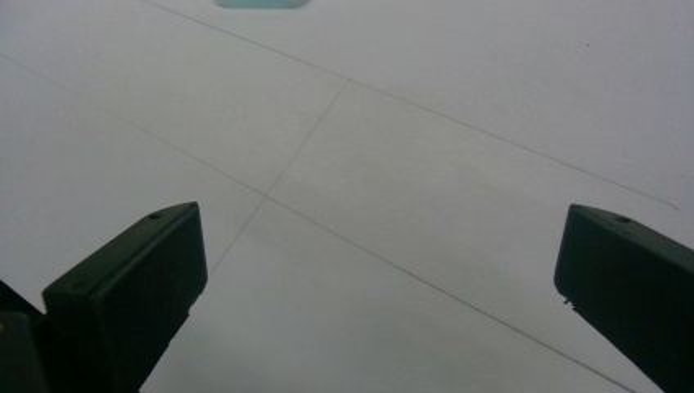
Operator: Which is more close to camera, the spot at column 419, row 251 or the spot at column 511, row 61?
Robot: The spot at column 419, row 251, I think.
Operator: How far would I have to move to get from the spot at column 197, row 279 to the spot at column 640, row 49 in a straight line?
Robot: That's roughly 0.277 metres.
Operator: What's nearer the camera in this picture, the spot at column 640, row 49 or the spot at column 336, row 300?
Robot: That would be the spot at column 336, row 300.
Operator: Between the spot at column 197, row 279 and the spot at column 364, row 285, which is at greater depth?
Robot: My answer is the spot at column 364, row 285.
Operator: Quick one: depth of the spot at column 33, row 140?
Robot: Looks like 0.230 metres.
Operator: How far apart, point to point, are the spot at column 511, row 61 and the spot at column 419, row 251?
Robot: roughly 0.138 metres
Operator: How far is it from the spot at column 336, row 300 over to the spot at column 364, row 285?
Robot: About 0.015 metres.
